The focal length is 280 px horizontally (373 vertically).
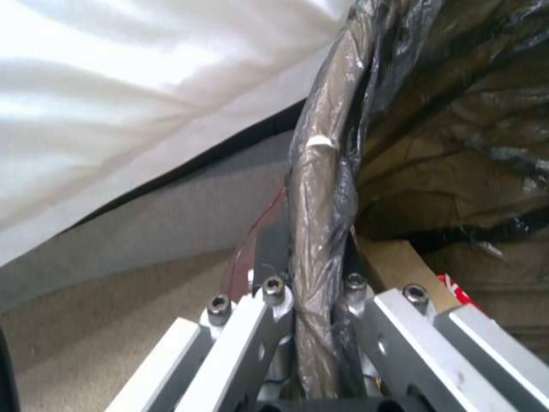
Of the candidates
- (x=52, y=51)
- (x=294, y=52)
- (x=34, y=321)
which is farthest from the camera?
(x=34, y=321)

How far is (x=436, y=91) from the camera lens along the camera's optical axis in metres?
0.175

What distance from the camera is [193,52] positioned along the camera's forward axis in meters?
0.274

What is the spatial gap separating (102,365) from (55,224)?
0.240 meters

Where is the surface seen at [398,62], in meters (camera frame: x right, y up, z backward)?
(0.058, 0.051, -0.129)

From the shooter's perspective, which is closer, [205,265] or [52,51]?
[52,51]

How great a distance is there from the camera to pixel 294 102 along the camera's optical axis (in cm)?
36.5

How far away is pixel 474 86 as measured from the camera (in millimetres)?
181

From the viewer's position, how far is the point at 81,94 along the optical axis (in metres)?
0.253

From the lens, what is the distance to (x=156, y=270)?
1.820 feet

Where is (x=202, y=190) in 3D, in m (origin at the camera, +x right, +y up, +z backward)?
(-0.116, 0.021, -0.455)

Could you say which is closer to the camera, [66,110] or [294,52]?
[66,110]

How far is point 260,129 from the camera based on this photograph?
0.441 m

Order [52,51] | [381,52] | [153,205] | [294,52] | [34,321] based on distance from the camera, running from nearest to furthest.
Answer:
[381,52], [52,51], [294,52], [153,205], [34,321]

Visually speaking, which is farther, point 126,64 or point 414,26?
point 126,64

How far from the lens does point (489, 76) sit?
17.5 centimetres

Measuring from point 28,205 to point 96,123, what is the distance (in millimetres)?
113

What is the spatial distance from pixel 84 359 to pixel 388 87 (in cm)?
57.2

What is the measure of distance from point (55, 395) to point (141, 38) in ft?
1.564

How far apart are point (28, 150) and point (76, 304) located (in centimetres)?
35.3

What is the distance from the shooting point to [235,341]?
7.9 centimetres

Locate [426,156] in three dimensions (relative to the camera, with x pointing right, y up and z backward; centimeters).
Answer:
(13.0, 3.3, -23.6)

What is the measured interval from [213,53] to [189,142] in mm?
91
